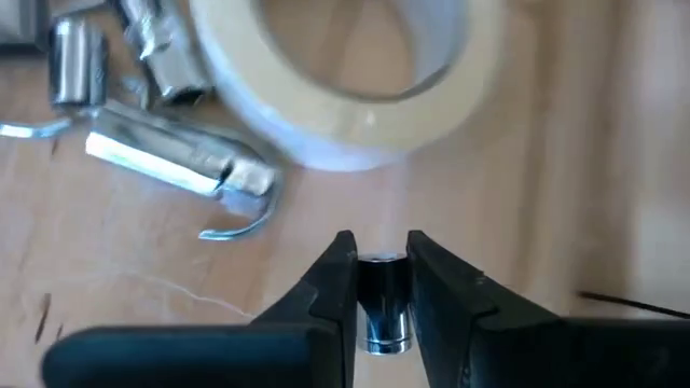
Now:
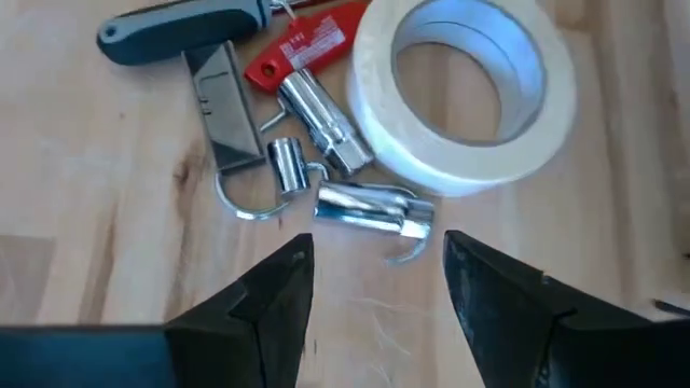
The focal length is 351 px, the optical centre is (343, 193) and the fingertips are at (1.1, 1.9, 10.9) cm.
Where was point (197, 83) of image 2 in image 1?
out of view
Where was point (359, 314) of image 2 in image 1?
[145, 298]
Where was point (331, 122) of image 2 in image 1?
[155, 20]
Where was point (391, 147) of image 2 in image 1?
[230, 77]
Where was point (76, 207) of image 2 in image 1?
out of view
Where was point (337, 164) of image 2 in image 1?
[153, 82]
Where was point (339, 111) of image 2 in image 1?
[176, 12]
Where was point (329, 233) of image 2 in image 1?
[126, 177]
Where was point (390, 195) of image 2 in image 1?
[217, 142]
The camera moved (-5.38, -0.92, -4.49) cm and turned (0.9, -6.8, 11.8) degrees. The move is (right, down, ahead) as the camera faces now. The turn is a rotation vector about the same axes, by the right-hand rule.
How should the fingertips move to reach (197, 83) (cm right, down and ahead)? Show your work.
In image 1: out of view, so can't triangulate
Estimated depth: about 16.9 cm
Right of the camera = (x - centre x) * depth / focal length = (197 - 343) * 16.9 / 351 = -7.0 cm
Down from the camera = (y - centre y) * depth / focal length = (83 - 193) * 16.9 / 351 = -5.3 cm
From the fingertips = (right, down, depth) - fingertips = (-7.0, -5.3, 16.9) - (1.1, 1.9, 10.9) = (-8.1, -7.2, 6.0) cm
Is that point where the fingertips would close? no
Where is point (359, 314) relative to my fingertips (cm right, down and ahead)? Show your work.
In image 1: (145, 298)
Lens distortion: small
With the camera's turn undone = (145, 298) rotated by (-0.9, 6.8, -11.8) degrees = (220, 331)
Parallax in x = 220 - 359 = -139 px
Pixels from centre = 220 - 343 = -123 px
Depth = (focal length * move right - pixels from centre * move ahead) / parallax = (351 * (-5.38) - (-123) * (-4.49)) / (-139) = (-1888.38 - 552.27) / (-139) = -2440.65 / (-139) = 17.6 cm
Right of the camera = (x - centre x) * depth / focal length = (359 - 343) * 17.6 / 351 = 0.8 cm
Down from the camera = (y - centre y) * depth / focal length = (314 - 193) * 17.6 / 351 = 6.1 cm
From the fingertips = (right, down, depth) - fingertips = (0.8, 6.1, 17.6) - (1.1, 1.9, 10.9) = (-0.3, 4.2, 6.7) cm
Is that point where the fingertips would close? no
